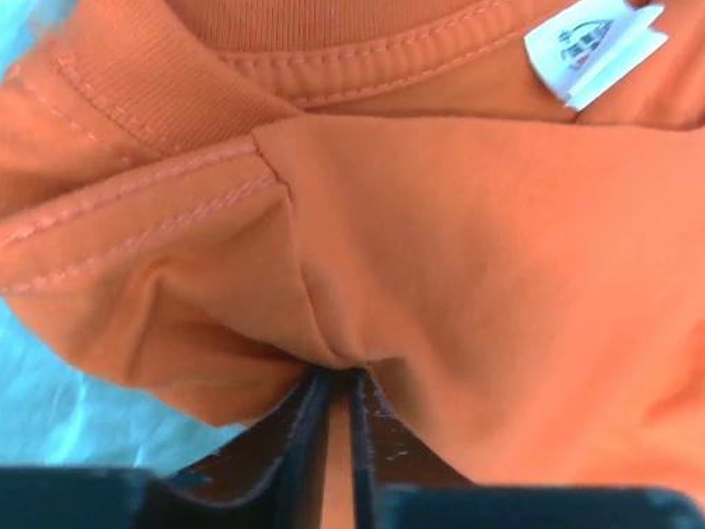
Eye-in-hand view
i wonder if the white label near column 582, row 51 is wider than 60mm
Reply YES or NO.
NO
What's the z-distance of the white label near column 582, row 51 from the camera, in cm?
12.1cm
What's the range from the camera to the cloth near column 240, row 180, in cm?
10.6cm
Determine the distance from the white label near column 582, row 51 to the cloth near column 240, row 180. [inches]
3.2in
